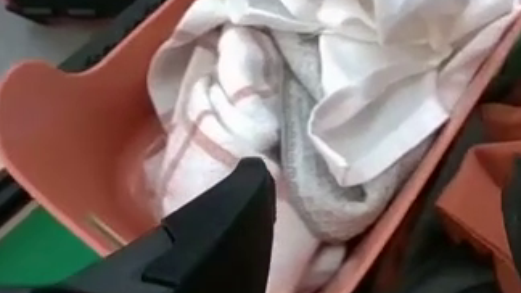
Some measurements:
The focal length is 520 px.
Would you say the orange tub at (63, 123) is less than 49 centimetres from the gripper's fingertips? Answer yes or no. Yes.
